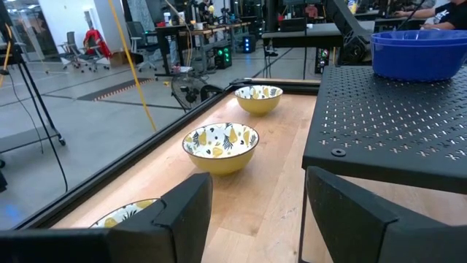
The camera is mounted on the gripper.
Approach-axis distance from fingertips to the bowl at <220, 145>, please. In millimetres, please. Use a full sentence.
The along-axis distance from the fingertips to the bowl at <220, 145> works out to 305 mm.
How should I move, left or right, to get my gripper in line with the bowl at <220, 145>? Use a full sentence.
To bring the tool in line with the bowl at <220, 145>, nudge it left.
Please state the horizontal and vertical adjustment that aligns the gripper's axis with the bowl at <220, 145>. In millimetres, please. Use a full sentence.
To line the gripper up with the bowl at <220, 145> in its own frame, it should move 40 mm to the left and 112 mm down.
